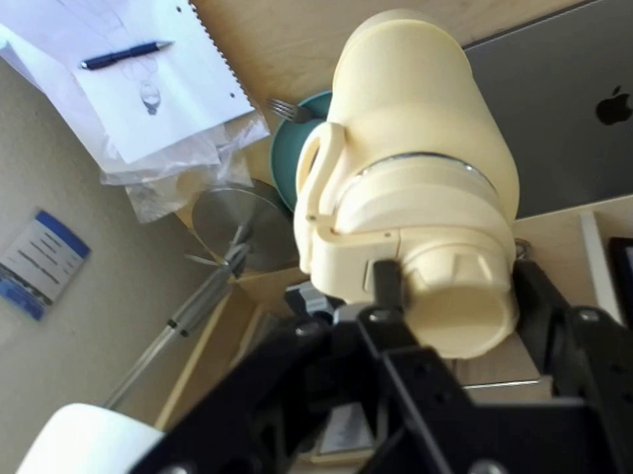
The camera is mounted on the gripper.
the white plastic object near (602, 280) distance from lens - 543 millimetres
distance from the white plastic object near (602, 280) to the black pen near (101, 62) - 655 millimetres
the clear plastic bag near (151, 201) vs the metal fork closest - the metal fork
